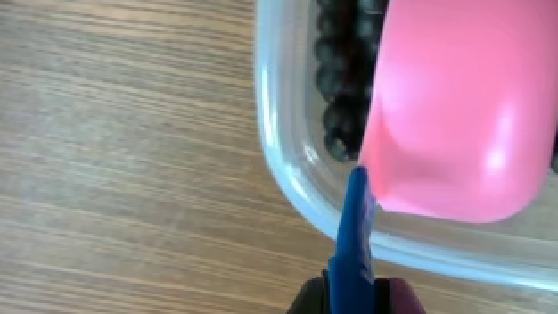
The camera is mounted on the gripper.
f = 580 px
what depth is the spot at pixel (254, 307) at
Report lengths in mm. About 275 mm
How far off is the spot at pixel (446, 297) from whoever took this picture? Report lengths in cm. About 25.1 cm
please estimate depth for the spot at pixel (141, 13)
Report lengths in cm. About 20.8 cm
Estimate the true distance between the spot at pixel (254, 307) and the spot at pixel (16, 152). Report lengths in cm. About 12.1 cm
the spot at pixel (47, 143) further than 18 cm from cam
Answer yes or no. Yes
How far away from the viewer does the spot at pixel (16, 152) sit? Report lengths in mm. About 252 mm
